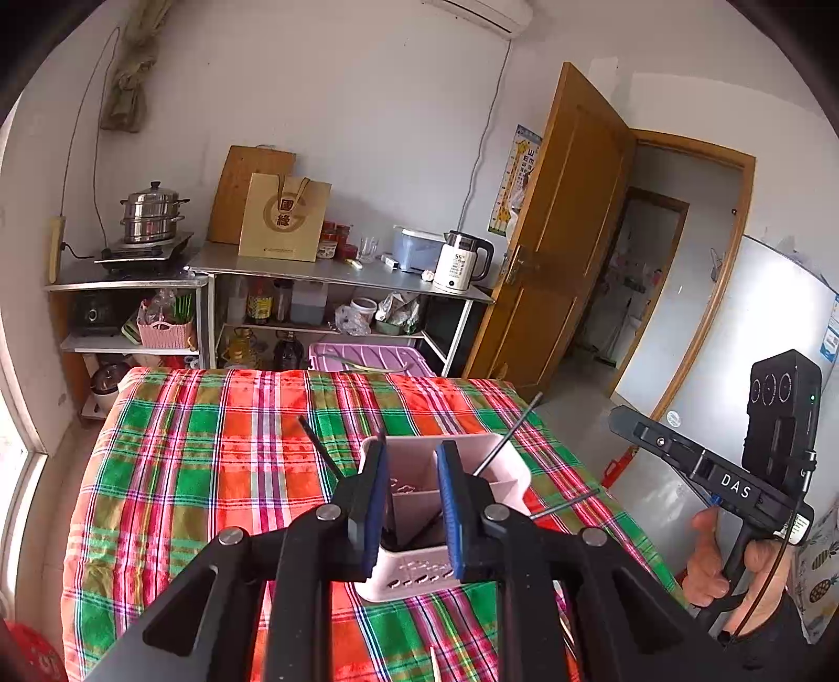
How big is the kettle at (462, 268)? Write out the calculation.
Physical size ≈ 24.2 cm
Edge pixels: (455, 293), (472, 235)
Size in pixels = √((472 - 455)² + (293 - 235)²) = 60 px
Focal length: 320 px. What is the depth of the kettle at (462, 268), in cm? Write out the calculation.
Depth = focal length · physical size / size in pixels = 320 · 24.2 / 60 = 129.1 cm
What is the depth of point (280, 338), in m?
1.470
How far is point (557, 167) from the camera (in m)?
1.126
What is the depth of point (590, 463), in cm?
177.4
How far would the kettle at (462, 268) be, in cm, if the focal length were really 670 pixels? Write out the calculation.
Depth = focal length · physical size / size in pixels = 670 · 24.2 / 60 = 270.2 cm
